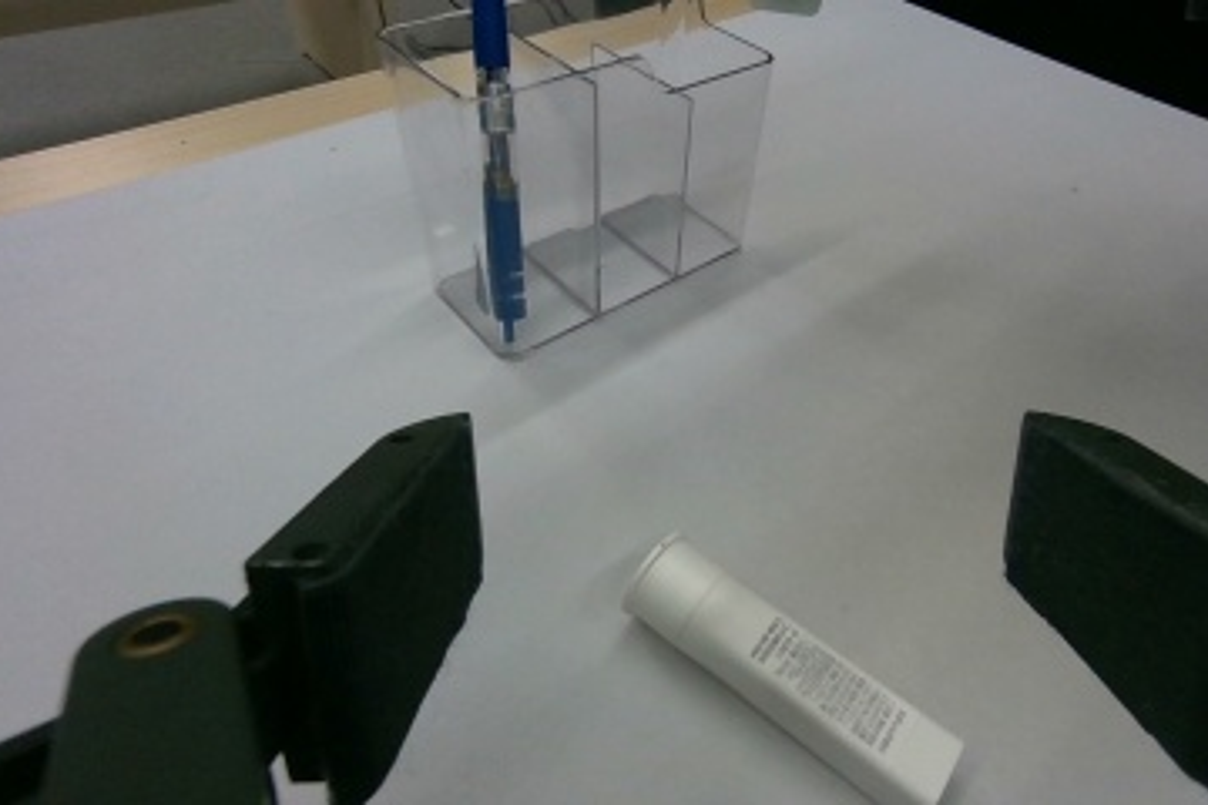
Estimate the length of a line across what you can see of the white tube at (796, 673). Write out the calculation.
Real size: about 2.2 cm
Opposite edges: (766, 716), (819, 643)
Size in the image = sqrt((819 - 766)^2 + (716 - 643)^2) = 90 px
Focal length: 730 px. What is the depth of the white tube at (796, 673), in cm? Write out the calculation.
Depth = focal length * real size / size in the image = 730 * 2.2 / 90 = 17.8 cm
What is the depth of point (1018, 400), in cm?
27.9
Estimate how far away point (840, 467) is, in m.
0.25
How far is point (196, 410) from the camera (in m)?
0.25
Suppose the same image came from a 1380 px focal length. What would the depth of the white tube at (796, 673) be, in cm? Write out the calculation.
Depth = focal length * real size / size in the image = 1380 * 2.2 / 90 = 33.7 cm
